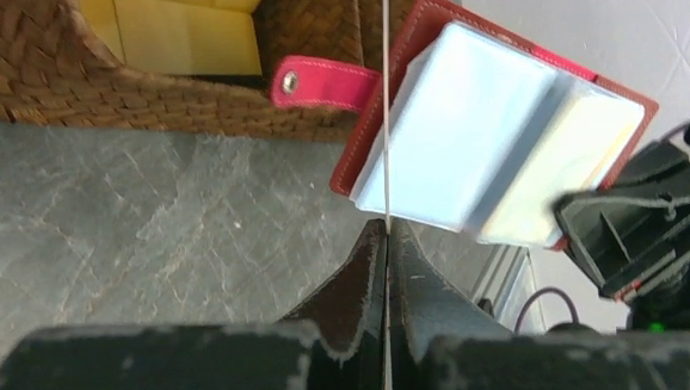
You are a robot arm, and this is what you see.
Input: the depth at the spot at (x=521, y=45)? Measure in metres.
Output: 0.223 m
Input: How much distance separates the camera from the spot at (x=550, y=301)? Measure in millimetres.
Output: 785 mm
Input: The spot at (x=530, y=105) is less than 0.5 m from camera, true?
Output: yes
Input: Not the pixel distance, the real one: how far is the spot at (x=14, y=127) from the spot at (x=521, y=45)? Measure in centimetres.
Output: 20.9 cm
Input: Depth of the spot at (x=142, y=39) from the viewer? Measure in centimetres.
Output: 23.8 cm
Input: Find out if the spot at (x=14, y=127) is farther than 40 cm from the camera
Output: no
